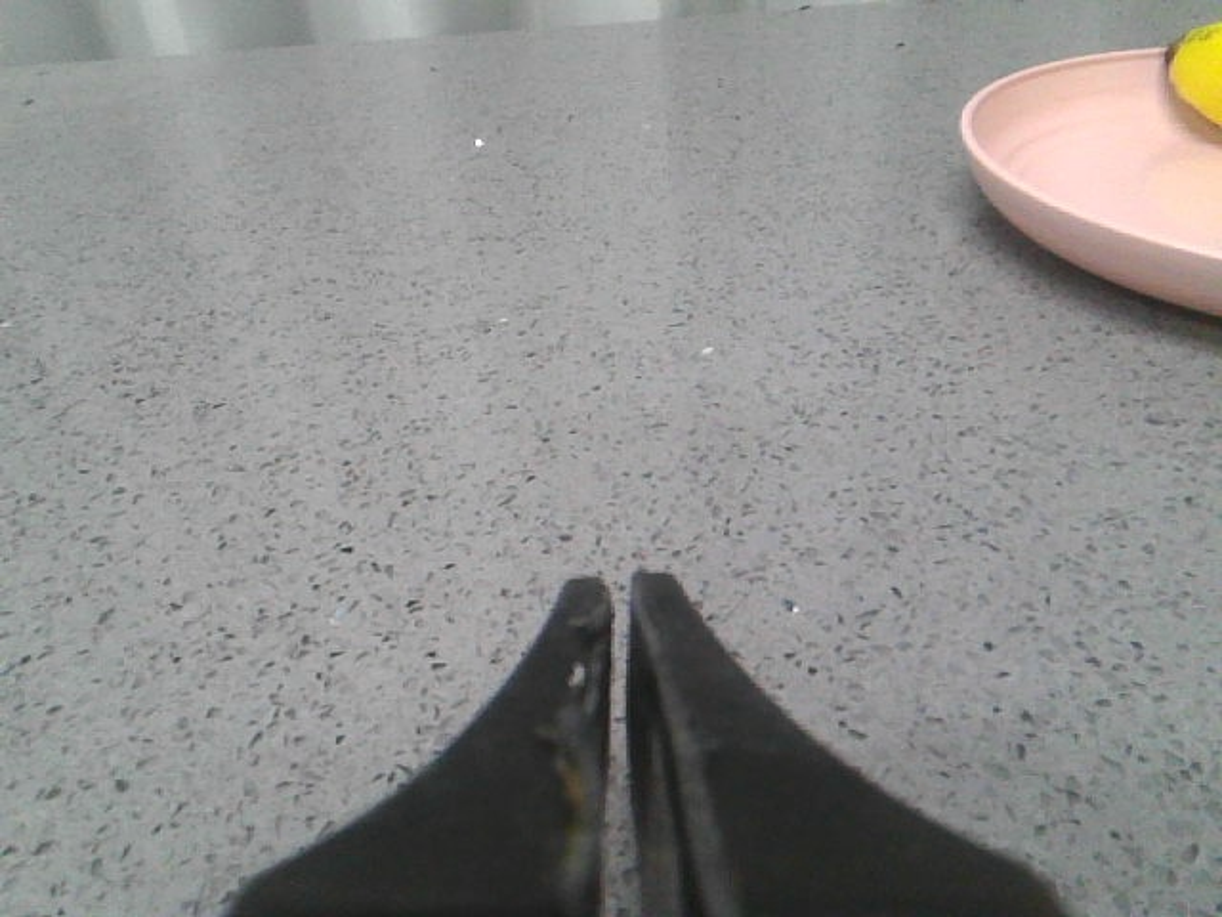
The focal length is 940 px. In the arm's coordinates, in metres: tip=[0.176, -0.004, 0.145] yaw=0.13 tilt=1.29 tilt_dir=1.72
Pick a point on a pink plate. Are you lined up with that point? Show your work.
Pink plate: pixel (1089, 172)
Spot straight below the gripper: (612, 859)
Offset right in the picture ≈ 0.166 m
Offset up in the picture ≈ 0.242 m
Picture right, in the arm's axes = (cos(yaw), sin(yaw)) = (cos(0.13), sin(0.13)) = (0.992, 0.130)
Picture up, in the arm's axes = (-sin(yaw), cos(yaw)) = (-0.130, 0.992)
Move = offset right × picture right + offset up × picture up = 0.166 × (0.992, 0.130) + 0.242 × (-0.130, 0.992) = (0.133, 0.262) m
Goal = tip + move = (0.176, -0.004) + (0.133, 0.262) = (0.309, 0.258) m
Distance to move = √(0.133² + 0.262²) = 0.294 m
Lined up (within 0.02 m)? 0.294 ≥ 0.02, so no
